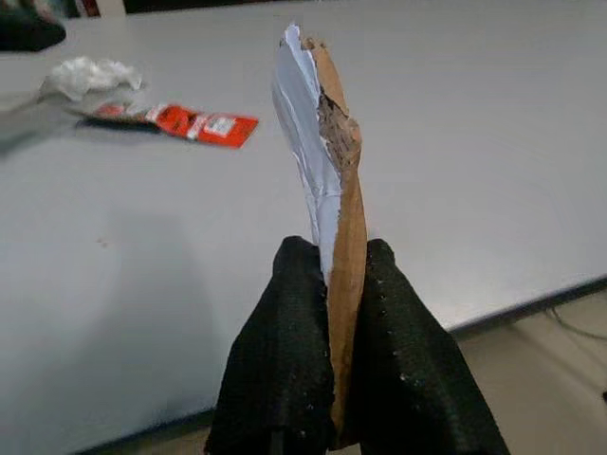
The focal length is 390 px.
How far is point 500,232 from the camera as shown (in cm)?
23.0

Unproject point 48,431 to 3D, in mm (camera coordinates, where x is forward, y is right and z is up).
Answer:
(150, -98, -80)

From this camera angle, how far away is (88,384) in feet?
0.535

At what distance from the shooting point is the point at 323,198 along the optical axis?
0.254 ft

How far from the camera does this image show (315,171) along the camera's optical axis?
0.088m

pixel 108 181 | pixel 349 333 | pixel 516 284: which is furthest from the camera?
pixel 108 181

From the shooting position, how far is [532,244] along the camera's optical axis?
0.222m

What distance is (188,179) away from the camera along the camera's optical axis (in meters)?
0.280

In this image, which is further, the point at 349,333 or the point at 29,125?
the point at 29,125

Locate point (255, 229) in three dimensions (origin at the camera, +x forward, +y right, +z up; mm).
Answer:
(235, -28, -3)

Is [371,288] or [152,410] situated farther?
[152,410]

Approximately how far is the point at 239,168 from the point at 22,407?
0.621 feet

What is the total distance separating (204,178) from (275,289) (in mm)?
226

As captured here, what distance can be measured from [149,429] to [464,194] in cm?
22.6

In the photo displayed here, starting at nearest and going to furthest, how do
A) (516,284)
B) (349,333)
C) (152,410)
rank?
(349,333)
(152,410)
(516,284)

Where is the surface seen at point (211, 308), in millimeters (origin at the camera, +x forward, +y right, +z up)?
(192, -45, -42)

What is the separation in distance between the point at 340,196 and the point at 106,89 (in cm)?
42.6

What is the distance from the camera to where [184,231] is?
0.773 ft

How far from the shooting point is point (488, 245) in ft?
0.727

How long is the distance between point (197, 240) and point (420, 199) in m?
0.146

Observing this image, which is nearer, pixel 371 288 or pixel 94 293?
pixel 371 288

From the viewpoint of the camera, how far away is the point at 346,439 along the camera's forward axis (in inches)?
2.58

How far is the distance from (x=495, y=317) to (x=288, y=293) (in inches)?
6.26
